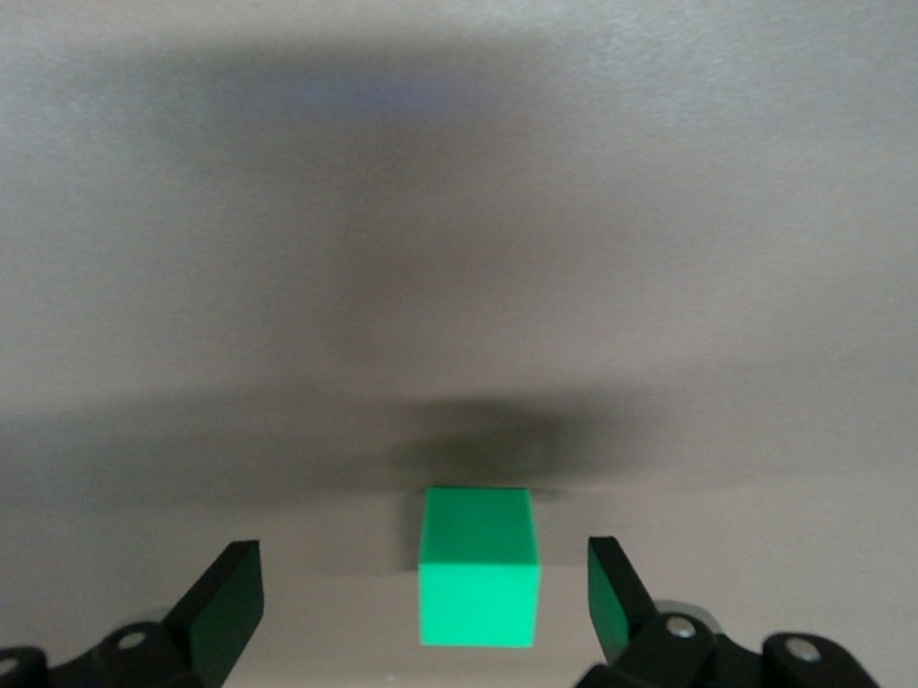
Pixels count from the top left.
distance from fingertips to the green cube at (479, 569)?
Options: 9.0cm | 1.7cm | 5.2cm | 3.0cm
1.7cm
